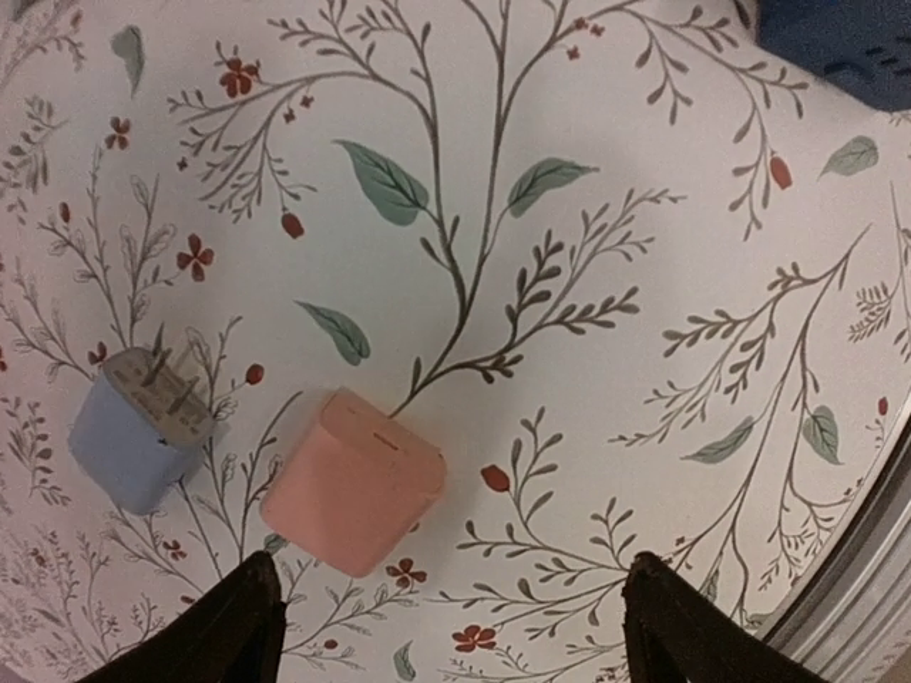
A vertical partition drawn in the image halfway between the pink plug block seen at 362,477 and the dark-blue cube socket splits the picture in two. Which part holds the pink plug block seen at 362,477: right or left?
left
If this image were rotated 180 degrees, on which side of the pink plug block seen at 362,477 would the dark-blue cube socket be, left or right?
left
